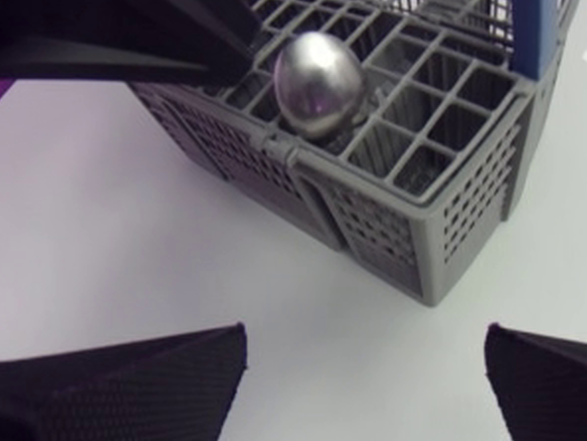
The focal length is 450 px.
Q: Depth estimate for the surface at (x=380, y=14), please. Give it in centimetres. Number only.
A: 16.5
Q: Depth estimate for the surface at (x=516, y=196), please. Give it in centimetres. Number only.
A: 21.3
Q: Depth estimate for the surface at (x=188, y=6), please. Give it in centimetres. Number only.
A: 9.8
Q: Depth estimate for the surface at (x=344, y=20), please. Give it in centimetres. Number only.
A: 17.1
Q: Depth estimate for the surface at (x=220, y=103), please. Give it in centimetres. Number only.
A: 16.9
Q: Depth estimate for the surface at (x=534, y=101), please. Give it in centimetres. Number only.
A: 14.0
